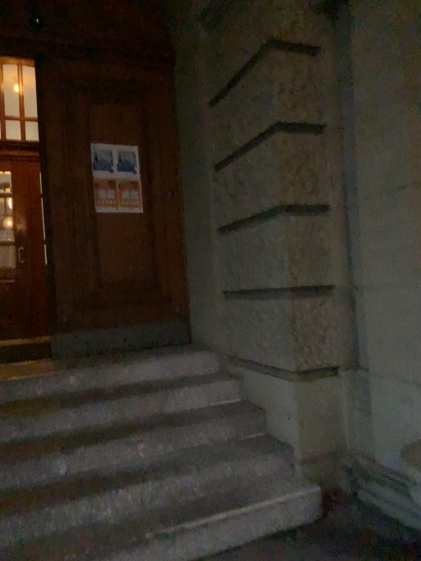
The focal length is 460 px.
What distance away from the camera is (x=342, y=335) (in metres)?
2.95

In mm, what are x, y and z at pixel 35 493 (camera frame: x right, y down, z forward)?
(-890, 1116, 2371)

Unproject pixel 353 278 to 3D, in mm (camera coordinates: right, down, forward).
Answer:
(918, 25, 2975)

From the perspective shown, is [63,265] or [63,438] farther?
[63,265]

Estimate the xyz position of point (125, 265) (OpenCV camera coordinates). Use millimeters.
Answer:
(-753, -82, 4137)

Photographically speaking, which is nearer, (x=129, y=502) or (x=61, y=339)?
(x=129, y=502)

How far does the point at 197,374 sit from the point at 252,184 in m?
1.45

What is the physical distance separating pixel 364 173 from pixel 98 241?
91.9 inches

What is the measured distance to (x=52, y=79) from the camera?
3.95 m

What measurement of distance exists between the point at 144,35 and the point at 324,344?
323cm

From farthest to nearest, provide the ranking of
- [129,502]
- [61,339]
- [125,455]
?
[61,339] → [125,455] → [129,502]

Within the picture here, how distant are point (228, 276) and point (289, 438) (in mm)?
1264

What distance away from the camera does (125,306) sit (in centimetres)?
411

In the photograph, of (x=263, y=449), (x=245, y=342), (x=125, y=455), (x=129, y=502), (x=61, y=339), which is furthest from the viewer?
(x=61, y=339)

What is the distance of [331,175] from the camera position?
2988mm

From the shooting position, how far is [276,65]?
2965 millimetres

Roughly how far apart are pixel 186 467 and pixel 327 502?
2.75 feet

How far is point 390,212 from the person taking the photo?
249 centimetres

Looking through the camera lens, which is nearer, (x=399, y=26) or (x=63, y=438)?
(x=399, y=26)

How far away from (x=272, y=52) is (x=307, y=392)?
2.17 meters

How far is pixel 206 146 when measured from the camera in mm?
3830

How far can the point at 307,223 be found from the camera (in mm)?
2918

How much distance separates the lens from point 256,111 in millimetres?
3086
